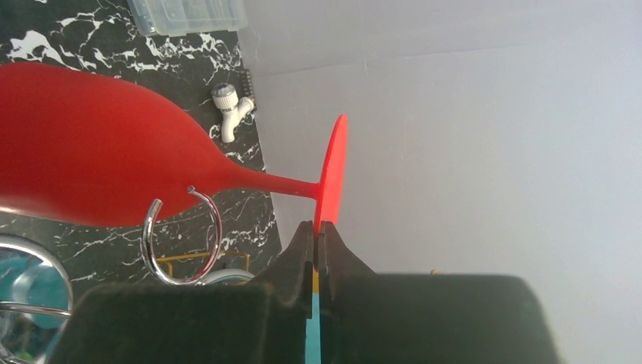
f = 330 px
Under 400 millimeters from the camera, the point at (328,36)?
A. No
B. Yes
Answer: A
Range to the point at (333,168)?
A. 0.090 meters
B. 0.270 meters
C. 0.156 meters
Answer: C
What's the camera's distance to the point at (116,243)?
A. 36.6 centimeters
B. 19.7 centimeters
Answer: A
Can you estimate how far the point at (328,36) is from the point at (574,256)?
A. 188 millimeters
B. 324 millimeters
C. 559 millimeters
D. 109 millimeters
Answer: C
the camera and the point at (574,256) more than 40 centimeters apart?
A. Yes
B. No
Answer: A
